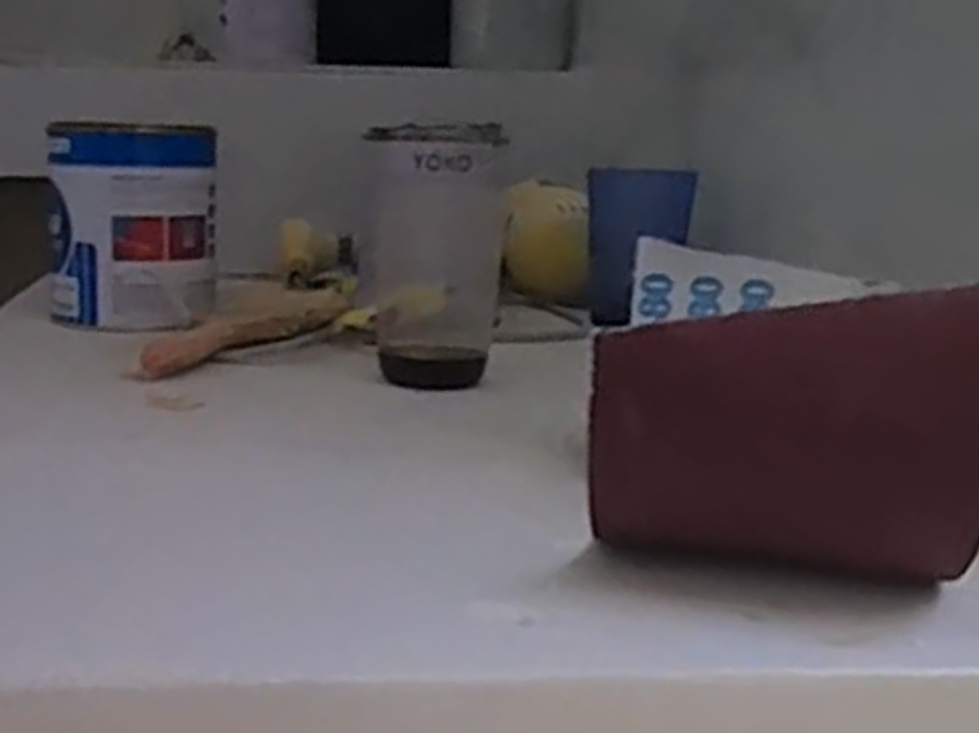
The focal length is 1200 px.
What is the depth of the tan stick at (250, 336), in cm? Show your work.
Edge pixels: (132, 370), (345, 301)
Physical span ≈ 12.8 cm
Span in the image = √((345 - 132)² + (370 - 301)²) = 224 px
Distance from the camera = focal length × physical span / span in the image = 1200 × 12.8 / 224 = 68.6 cm
